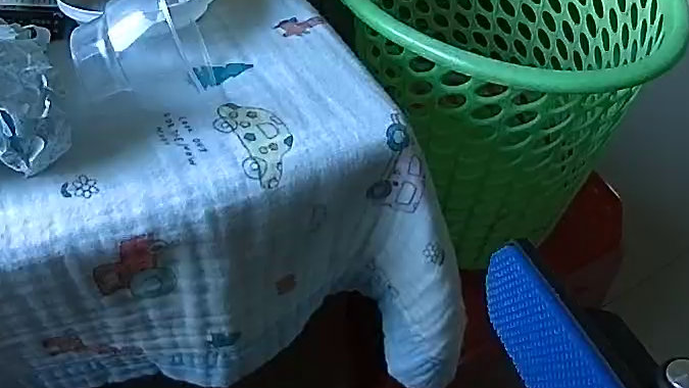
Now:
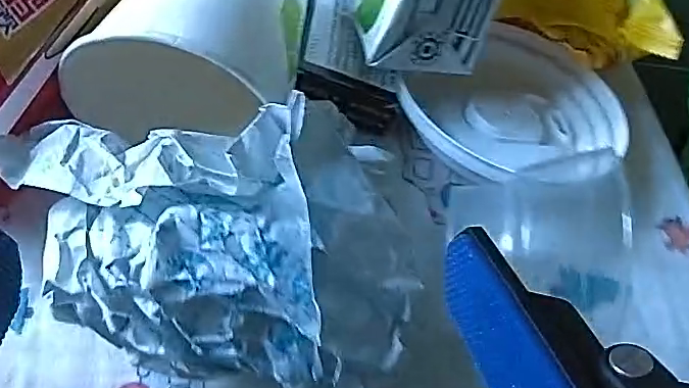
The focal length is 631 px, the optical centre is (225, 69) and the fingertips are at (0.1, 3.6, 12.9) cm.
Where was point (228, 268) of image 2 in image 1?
out of view
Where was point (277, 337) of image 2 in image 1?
out of view
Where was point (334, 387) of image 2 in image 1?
[22, 140]
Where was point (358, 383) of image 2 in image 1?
[40, 138]
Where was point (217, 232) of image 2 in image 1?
out of view
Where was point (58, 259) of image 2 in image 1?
out of view
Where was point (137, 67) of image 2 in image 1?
out of view
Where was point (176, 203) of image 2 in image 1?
out of view
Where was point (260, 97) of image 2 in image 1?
out of view
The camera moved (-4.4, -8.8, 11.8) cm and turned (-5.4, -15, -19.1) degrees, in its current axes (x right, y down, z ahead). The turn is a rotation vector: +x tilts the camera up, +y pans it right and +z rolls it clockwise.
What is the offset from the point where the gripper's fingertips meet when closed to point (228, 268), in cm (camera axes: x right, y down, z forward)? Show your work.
In image 1: out of view, so can't triangulate
Depth by eye ≈ 13.4 cm
Right of the camera ≈ 0.1 cm
Down from the camera ≈ 4.4 cm
Offset = (right, down, depth) − fingertips = (0.1, 4.4, 13.4) − (0.1, 3.6, 12.9) = (0.0, 0.8, 0.5) cm
If I closed now, would that point be between the fingertips? yes
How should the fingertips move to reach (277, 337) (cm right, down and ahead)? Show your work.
In image 1: out of view, so can't triangulate
Depth by eye ≈ 13.5 cm
Right of the camera ≈ 1.2 cm
Down from the camera ≈ 6.1 cm
Offset = (right, down, depth) − fingertips = (1.2, 6.1, 13.5) − (0.1, 3.6, 12.9) = (1.1, 2.5, 0.6) cm
If I closed now, would that point be between the fingertips? no
